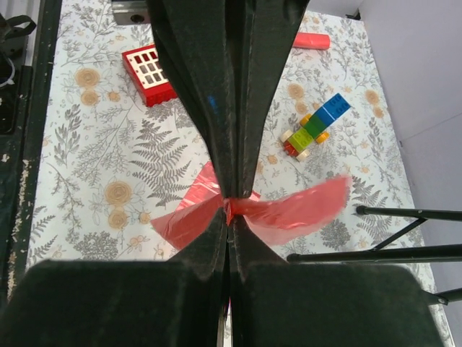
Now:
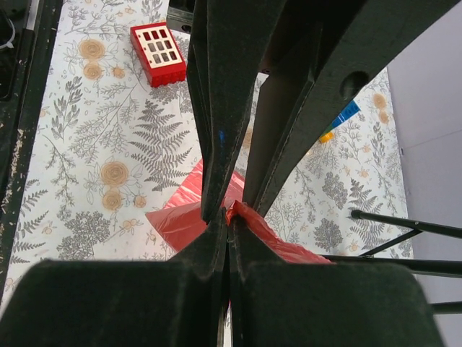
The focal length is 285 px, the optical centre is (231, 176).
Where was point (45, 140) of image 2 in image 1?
[49, 168]
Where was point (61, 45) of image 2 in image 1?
[58, 76]
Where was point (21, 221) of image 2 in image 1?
[31, 247]
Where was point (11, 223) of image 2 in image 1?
[22, 251]
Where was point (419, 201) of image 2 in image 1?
[424, 191]
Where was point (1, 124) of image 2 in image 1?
[8, 157]
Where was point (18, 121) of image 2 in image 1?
[23, 152]
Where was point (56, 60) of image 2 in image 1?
[55, 91]
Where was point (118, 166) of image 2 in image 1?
[120, 186]
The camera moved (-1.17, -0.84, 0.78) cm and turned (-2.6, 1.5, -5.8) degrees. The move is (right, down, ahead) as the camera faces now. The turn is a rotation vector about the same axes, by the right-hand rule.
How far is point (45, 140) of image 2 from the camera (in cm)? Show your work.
Match in image 1: (49, 168)
Lens distortion: small
With the camera's turn undone = (49, 168) rotated by (2.6, -1.5, 5.8) degrees = (40, 136)
Shift in x = 40 - 45 = -5 px, too small to triangulate
Depth by eye: about 41.0 cm
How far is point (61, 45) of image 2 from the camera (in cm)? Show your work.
Match in image 1: (58, 76)
Lens distortion: small
With the camera's turn undone = (58, 76) rotated by (2.6, -1.5, 5.8) degrees = (56, 41)
Shift in x = 56 - 61 = -5 px, too small to triangulate
Depth by eye: about 45.1 cm
